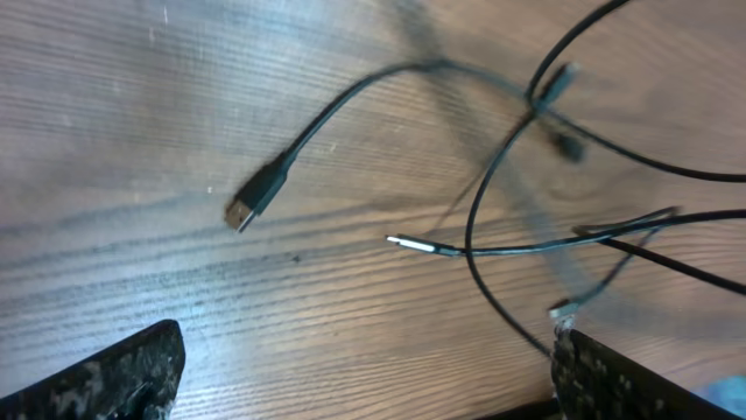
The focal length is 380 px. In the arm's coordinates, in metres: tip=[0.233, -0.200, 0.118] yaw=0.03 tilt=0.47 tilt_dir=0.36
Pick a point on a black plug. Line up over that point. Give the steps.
Black plug: at (247, 212)
Spot straight below the gripper: (268, 205)
Offset right in the picture: about -0.011 m
Offset up in the picture: about -0.003 m
Picture right, in the arm's axes = (cos(yaw), sin(yaw)) = (cos(0.03), sin(0.03)) = (1.000, 0.030)
Picture up, in the arm's axes = (-sin(yaw), cos(yaw)) = (-0.030, 1.000)
Move = offset right * picture right + offset up * picture up = -0.011 * (1.000, 0.030) + (-0.003) * (-0.030, 1.000) = (-0.011, -0.003) m
Goal = tip + move = (0.233, -0.200) + (-0.011, -0.003) = (0.222, -0.203) m
Length of the move = sqrt((-0.011)^2 + (-0.003)^2) = 0.011 m
Lined up before the move (within 0.02 m)? 0.011 < 0.02, so yes
